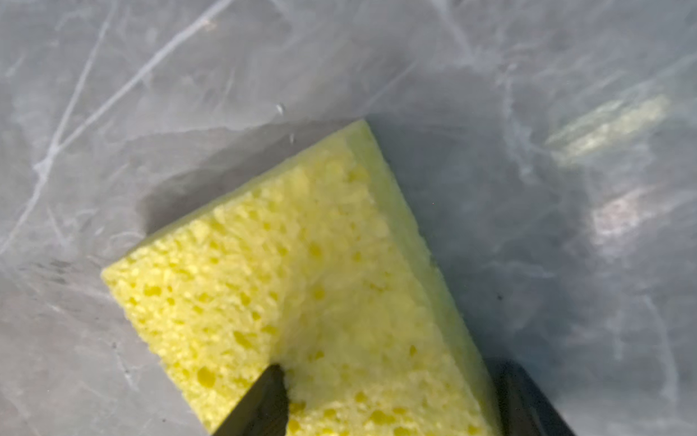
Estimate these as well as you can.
Q: Distance of the spot at (605,386) from the lens?
A: 90 mm.
Q: How far from the camera would you say the spot at (209,137) is?
A: 98 mm.
Q: Estimate depth: the spot at (367,37).
A: 75 mm.
Q: How distant is the spot at (487,67) from the spot at (461,249)?
A: 39 mm.
